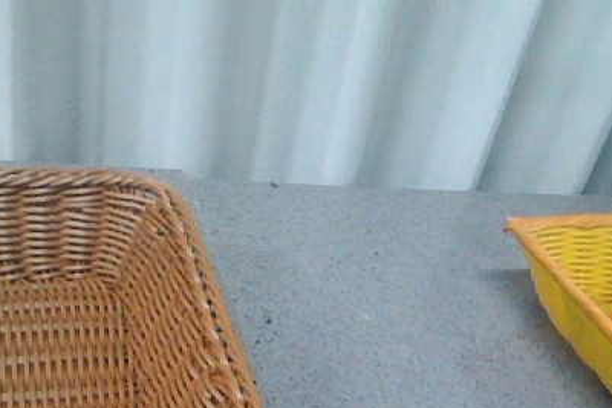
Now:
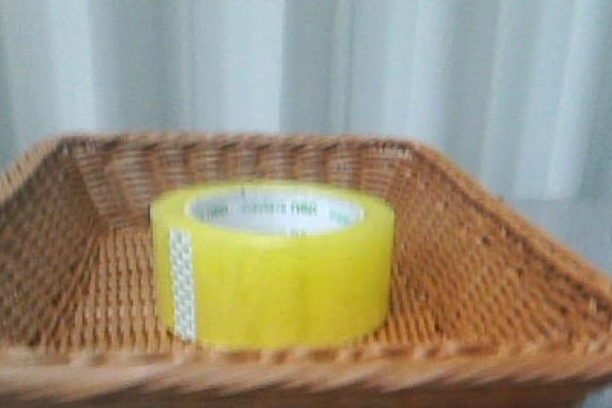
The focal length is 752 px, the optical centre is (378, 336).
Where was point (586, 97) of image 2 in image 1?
[372, 80]
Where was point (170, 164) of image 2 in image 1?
out of view
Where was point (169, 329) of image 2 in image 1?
out of view
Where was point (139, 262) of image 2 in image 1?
out of view
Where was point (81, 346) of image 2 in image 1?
out of view
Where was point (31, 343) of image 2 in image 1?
out of view
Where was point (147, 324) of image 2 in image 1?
out of view
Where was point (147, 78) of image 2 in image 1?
out of view
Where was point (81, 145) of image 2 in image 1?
out of view
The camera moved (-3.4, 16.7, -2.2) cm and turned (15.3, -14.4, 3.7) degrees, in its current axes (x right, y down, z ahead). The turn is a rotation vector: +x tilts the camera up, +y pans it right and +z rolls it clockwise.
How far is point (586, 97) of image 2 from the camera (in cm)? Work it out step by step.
Match in image 1: (372, 80)
Lens distortion: small
With the camera's turn undone = (372, 80) rotated by (-15.3, 14.4, -3.7) degrees = (551, 282)
Parallax in y = 282 - 97 = 185 px
Pixels from centre = 282 - 336 = -54 px
Depth = (focal length × move down - pixels from centre × move ahead) / parallax = (752 × 16.7 - (-54) × (-2.2)) / 185 = (12558.4 - 118.8) / 185 = 12439.6 / 185 = 67.2 cm
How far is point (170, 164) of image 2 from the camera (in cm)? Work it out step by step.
Match in image 1: out of view, so can't triangulate
Estimated depth ≈ 47.5 cm
